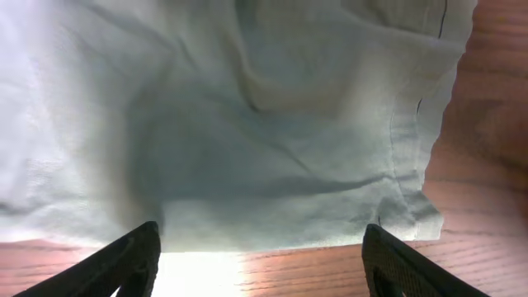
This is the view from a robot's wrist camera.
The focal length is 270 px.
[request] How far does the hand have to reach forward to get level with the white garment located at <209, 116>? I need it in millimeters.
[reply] 62 millimeters.
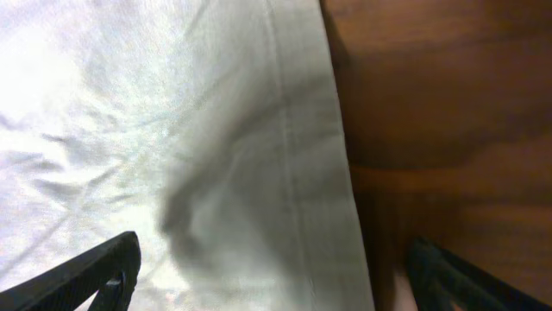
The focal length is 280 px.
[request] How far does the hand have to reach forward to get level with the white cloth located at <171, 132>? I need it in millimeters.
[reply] 45 millimeters.
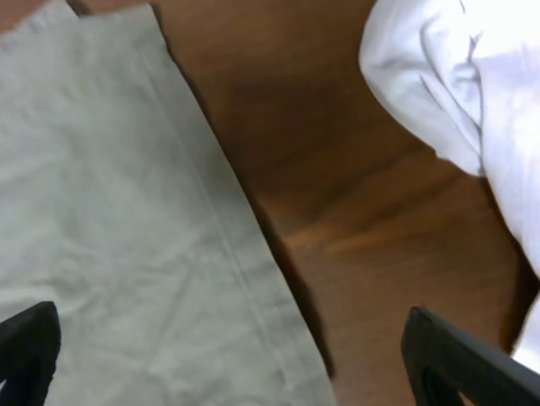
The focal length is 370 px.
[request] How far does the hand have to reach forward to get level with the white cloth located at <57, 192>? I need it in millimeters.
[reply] 128 millimeters.
